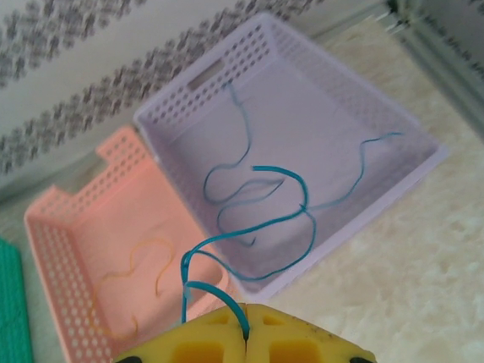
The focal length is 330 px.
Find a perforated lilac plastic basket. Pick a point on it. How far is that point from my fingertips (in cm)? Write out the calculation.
Where the fingertips would meet: at (247, 321), depth ≈ 9.3 cm
Perforated lilac plastic basket: at (329, 133), depth ≈ 46.1 cm
Ahead = object depth - fingertip depth = 46.1 - 9.3 = 36.8 cm
Right of the fingertips ≈ 11.7 cm
Down from the fingertips ≈ -12.2 cm
Straight-line distance = sqrt(ahead^2 + right^2 + down^2) = sqrt(36.8^2 + 11.7^2 + (-12.2)^2) = 40.5 cm
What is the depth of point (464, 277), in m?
0.345
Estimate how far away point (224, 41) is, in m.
0.488
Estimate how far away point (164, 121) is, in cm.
52.1
